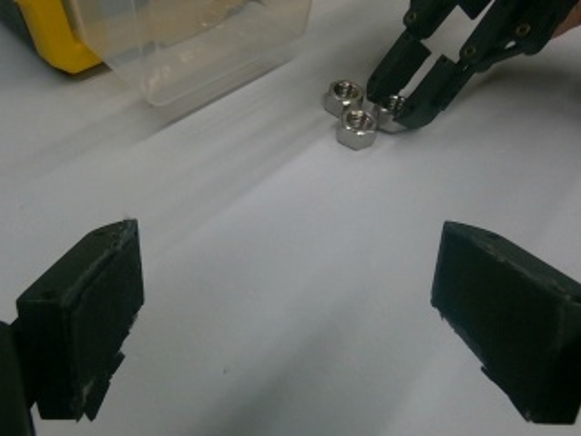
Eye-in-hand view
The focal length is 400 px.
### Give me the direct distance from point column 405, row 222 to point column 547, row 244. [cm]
7.3 centimeters

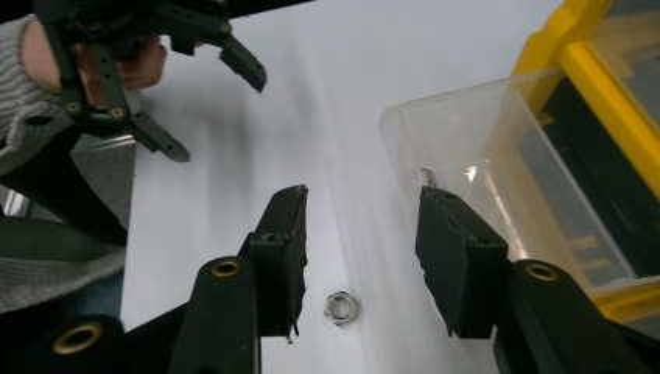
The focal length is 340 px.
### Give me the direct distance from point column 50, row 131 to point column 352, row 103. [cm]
27.5 centimeters

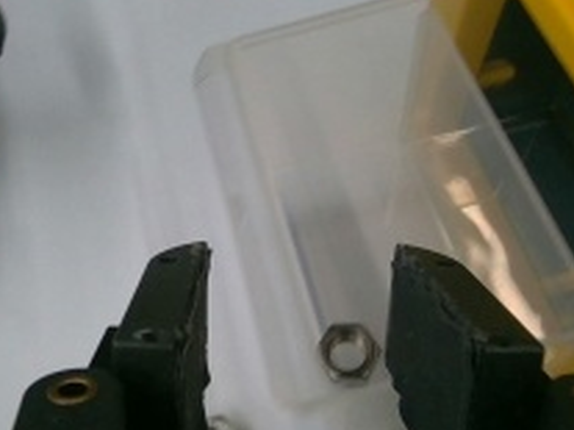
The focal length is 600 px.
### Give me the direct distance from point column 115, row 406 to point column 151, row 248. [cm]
21.9 centimeters

